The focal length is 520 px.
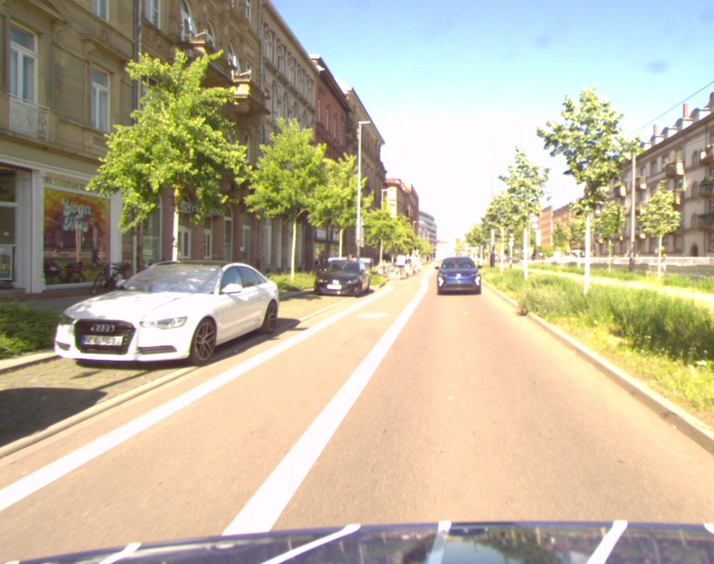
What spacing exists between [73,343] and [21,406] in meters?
0.98

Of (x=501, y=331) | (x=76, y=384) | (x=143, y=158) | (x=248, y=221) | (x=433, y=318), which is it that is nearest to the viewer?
(x=76, y=384)

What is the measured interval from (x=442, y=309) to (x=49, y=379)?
10573mm

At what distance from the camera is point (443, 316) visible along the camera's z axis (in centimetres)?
1372

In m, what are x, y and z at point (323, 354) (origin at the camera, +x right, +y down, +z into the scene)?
(-0.48, 1.25, 9.28)

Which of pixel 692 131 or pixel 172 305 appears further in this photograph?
pixel 692 131

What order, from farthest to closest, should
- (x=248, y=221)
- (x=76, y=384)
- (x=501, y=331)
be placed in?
(x=248, y=221) > (x=501, y=331) > (x=76, y=384)

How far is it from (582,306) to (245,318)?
7084mm

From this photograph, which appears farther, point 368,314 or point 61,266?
point 61,266

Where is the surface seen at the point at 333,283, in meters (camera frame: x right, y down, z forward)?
(-0.69, 0.05, 20.16)

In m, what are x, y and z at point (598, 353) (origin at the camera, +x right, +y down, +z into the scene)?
(3.86, 1.14, 7.73)

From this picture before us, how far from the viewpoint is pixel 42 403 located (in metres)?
6.60

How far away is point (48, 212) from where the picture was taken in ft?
54.7

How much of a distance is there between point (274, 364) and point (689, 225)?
53859 millimetres

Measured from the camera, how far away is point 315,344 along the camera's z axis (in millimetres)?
10320

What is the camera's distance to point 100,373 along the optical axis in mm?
8073

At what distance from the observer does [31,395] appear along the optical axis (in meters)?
7.02

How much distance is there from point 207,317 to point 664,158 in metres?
61.9

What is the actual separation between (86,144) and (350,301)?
9.53 meters

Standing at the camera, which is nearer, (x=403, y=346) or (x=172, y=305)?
(x=172, y=305)

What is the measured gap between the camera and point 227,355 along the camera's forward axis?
9301 mm

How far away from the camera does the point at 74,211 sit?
17634 millimetres

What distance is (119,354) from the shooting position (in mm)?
7209
